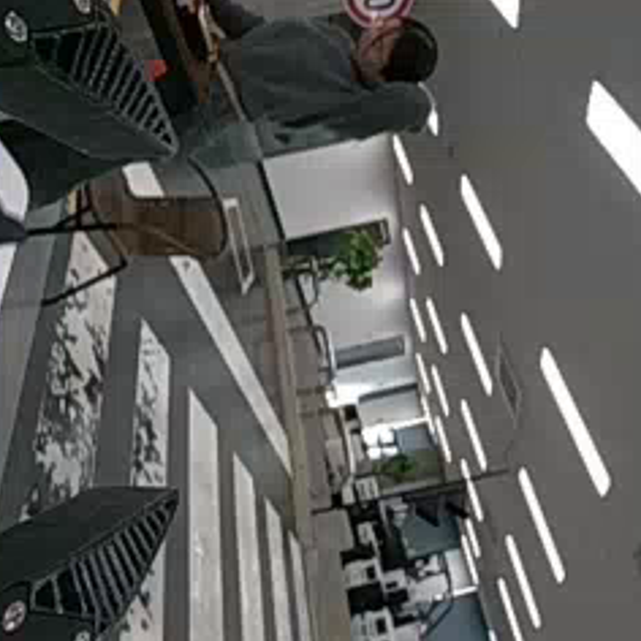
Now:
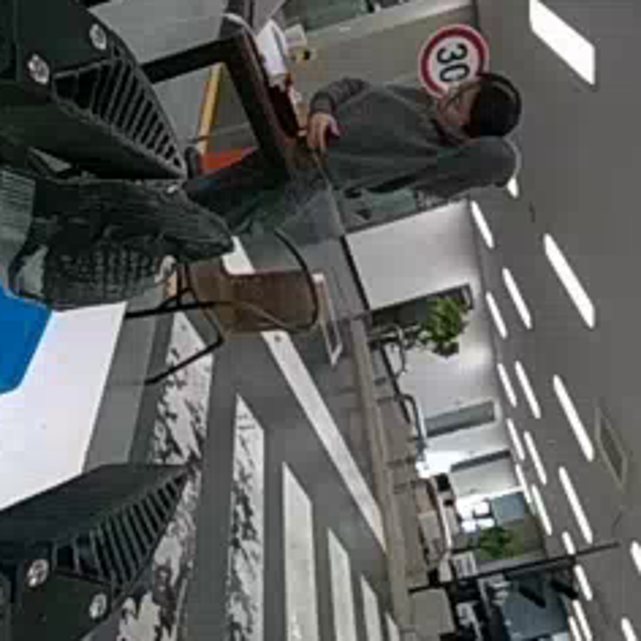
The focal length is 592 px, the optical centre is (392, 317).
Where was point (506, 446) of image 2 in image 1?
[414, 379]
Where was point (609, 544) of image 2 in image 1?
[500, 470]
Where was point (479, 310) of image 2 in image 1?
[395, 246]
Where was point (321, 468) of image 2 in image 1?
[228, 393]
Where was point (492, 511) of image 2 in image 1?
[397, 440]
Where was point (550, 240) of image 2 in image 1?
[466, 181]
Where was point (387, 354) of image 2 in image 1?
[300, 285]
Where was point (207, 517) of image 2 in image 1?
[109, 440]
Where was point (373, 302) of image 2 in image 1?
[288, 231]
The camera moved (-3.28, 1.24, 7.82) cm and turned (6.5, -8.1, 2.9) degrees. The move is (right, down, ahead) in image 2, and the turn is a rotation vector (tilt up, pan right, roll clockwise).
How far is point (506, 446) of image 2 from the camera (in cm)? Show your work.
Same point in image 1: (414, 379)
Lens distortion: small
Without the rotation = (414, 379) rotated by (-6.5, 8.1, -2.9) degrees = (505, 446)
Shift in x = 505 − 506 = -1 px, too small to triangulate
Estimated depth ≈ 894.0 cm
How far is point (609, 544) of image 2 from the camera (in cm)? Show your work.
Same point in image 1: (500, 470)
Lens distortion: small
Without the rotation = (500, 470) rotated by (-6.5, 8.1, -2.9) degrees = (605, 543)
Shift in x = 605 − 609 = -4 px, too small to triangulate
Estimated depth ≈ 687.9 cm
